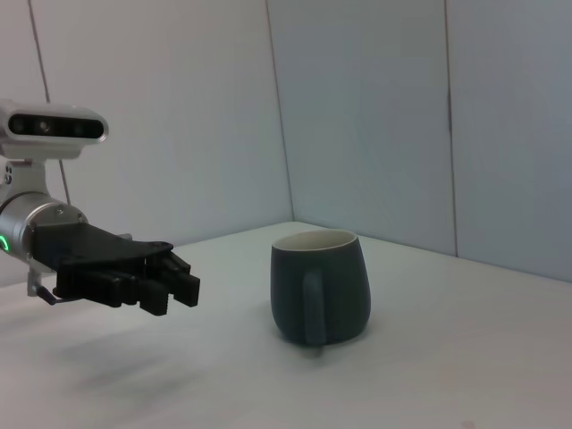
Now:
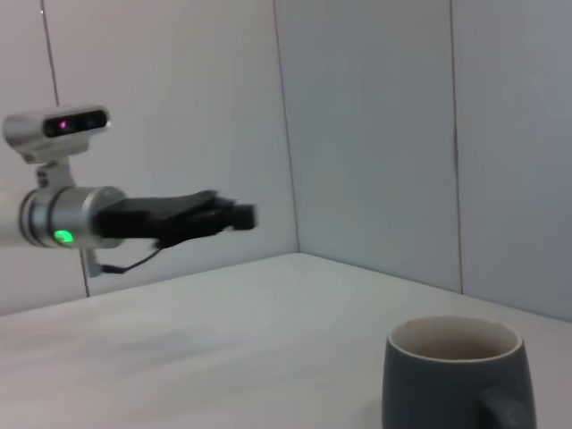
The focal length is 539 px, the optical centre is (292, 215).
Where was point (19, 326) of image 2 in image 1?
[13, 299]
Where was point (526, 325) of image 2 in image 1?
[521, 286]
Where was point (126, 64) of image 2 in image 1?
[112, 31]
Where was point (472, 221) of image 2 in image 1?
[466, 183]
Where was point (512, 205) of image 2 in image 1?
[507, 166]
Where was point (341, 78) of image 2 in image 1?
[333, 41]
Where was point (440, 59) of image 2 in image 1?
[433, 18]
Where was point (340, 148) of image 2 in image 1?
[332, 114]
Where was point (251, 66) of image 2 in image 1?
[240, 31]
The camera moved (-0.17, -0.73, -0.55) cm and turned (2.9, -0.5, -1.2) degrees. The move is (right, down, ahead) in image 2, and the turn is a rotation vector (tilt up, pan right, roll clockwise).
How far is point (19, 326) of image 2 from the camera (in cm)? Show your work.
Match in image 1: (13, 299)
Lens distortion: small
Without the rotation = (13, 299) rotated by (-2.9, 0.5, 1.2) degrees = (14, 321)
Disparity in x = 14 − 19 = -5 px, too small to triangulate
Estimated depth ≈ 71.5 cm
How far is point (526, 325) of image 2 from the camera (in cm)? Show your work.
Match in image 1: (521, 286)
Lens distortion: small
Without the rotation = (521, 286) rotated by (-2.9, 0.5, 1.2) degrees = (527, 319)
Disparity in y = 319 − 325 = -6 px, too small to triangulate
Estimated depth ≈ 57.2 cm
